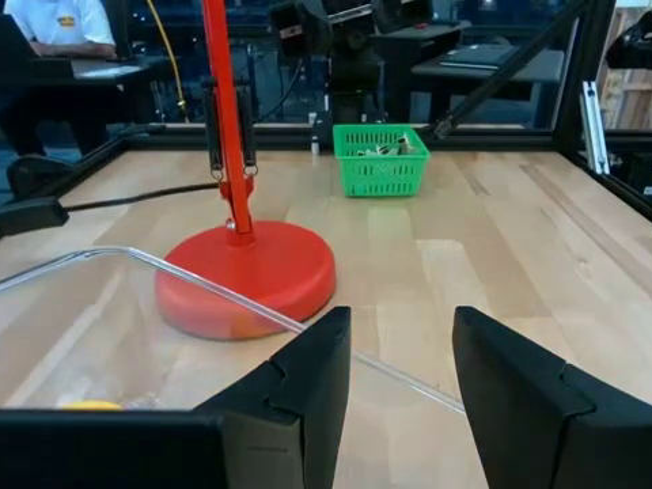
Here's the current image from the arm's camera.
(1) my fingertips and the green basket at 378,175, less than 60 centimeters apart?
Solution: Yes
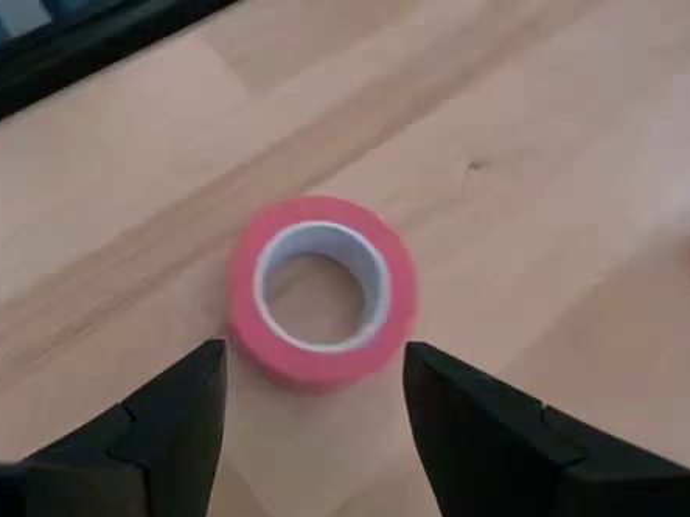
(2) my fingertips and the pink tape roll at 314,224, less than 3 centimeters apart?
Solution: No
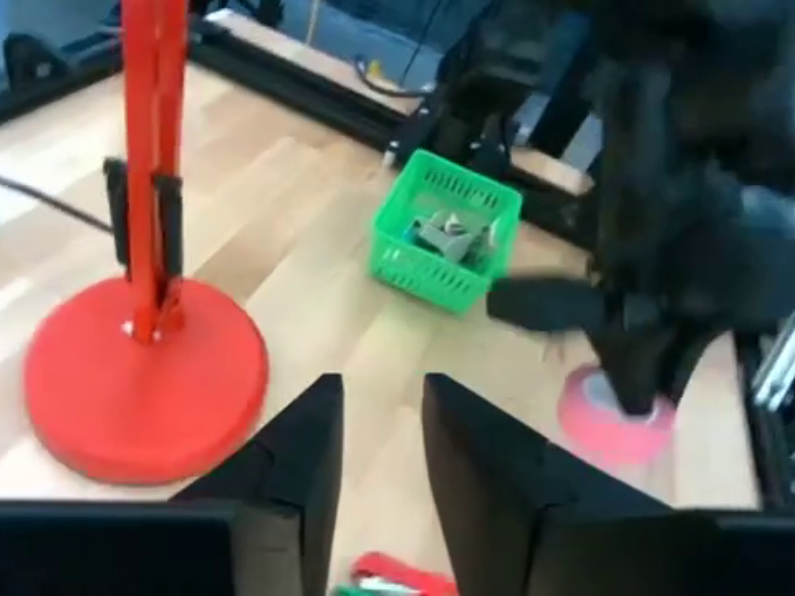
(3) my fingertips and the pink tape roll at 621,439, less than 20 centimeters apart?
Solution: No
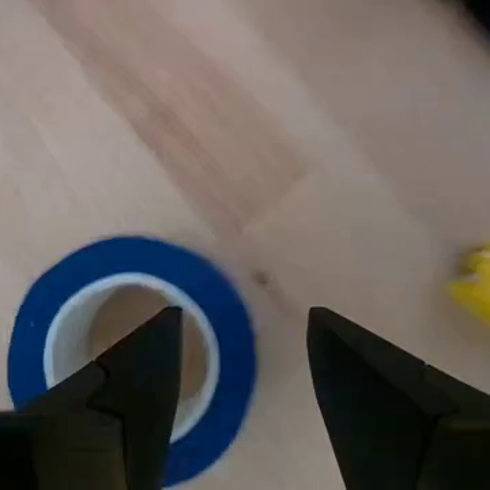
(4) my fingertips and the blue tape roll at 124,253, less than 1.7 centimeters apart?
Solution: No
